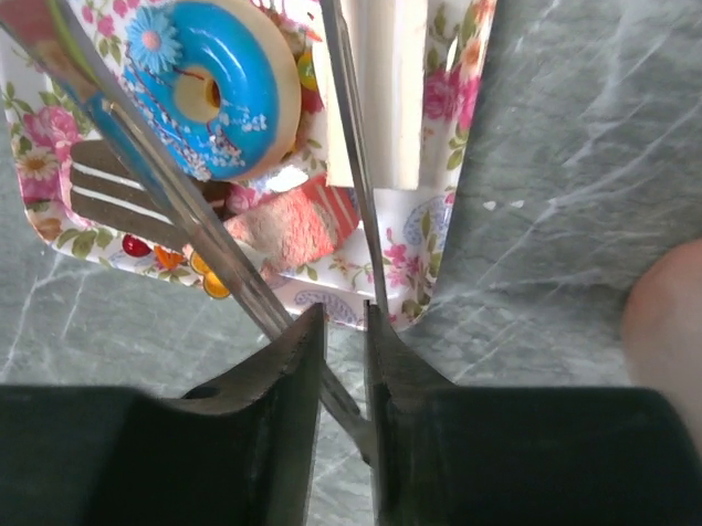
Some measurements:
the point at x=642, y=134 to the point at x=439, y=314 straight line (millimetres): 106
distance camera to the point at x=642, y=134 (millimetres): 152
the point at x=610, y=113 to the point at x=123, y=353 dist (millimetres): 283
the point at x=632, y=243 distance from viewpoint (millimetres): 166
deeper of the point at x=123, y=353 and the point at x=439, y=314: point at x=123, y=353
